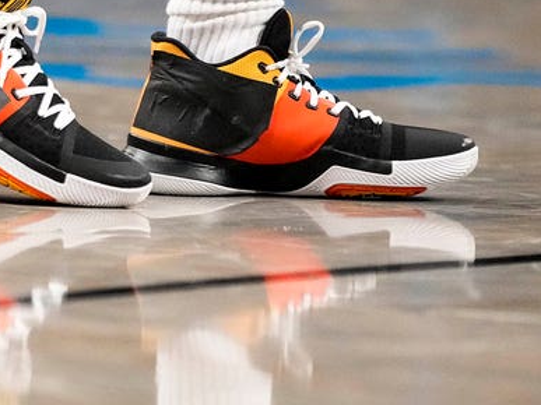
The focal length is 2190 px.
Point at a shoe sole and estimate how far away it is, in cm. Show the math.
Pixel: (322, 183)
Edge pixels: (154, 180), (475, 166)
Size in pixels = √((475 - 154)² + (180 - 166)²) = 321 px
True size ≈ 29.5 cm
Depth = focal length × true size / size in pixels = 2190 × 29.5 / 321 = 201.3 cm
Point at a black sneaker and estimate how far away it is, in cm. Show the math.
Pixel: (277, 130)
Edge pixels: (140, 102), (475, 164)
Size in pixels = √((475 - 140)² + (164 - 102)²) = 341 px
True size ≈ 31.1 cm
Depth = focal length × true size / size in pixels = 2190 × 31.1 / 341 = 199.7 cm
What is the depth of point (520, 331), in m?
1.413
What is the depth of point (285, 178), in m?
2.017
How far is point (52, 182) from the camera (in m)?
1.835
